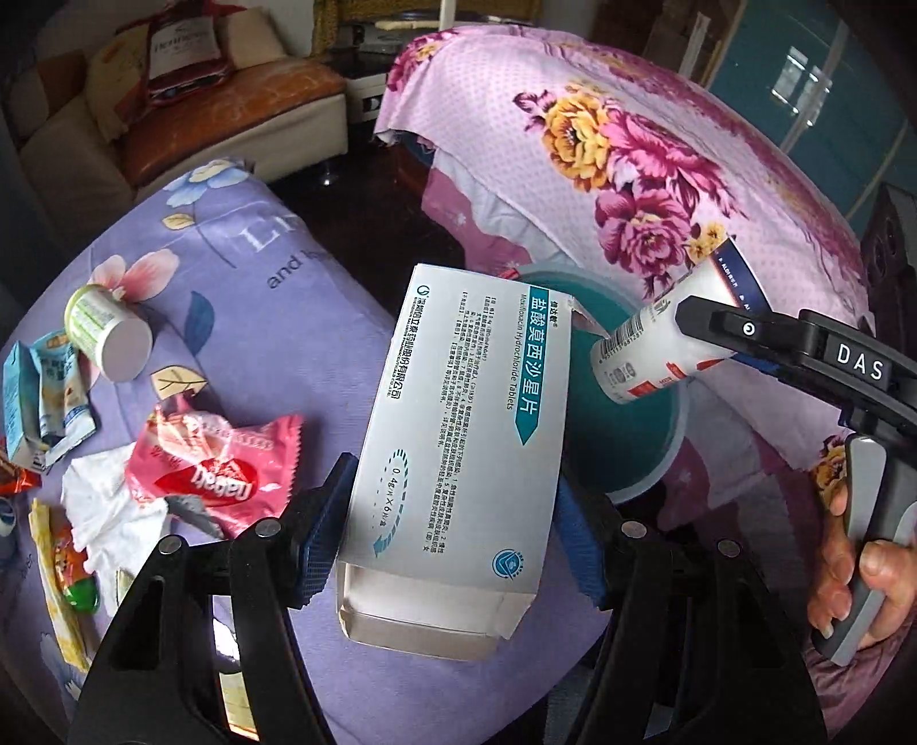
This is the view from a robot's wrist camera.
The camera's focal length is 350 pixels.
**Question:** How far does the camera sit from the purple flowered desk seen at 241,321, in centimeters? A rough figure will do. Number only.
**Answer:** 21

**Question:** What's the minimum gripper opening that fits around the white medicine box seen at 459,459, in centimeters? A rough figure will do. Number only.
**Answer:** 6

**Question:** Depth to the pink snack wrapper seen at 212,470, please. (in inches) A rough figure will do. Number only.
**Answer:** 6

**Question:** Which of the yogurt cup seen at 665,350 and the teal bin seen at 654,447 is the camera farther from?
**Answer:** teal bin

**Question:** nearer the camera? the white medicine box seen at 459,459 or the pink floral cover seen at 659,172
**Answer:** white medicine box

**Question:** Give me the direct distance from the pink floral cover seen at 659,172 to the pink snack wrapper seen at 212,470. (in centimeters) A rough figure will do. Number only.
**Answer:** 47

